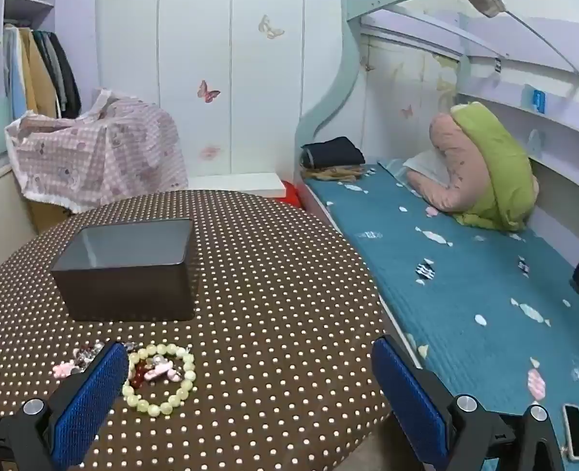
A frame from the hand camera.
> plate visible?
Nope.
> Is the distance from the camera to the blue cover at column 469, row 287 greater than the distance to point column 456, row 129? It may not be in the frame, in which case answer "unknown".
Nope.
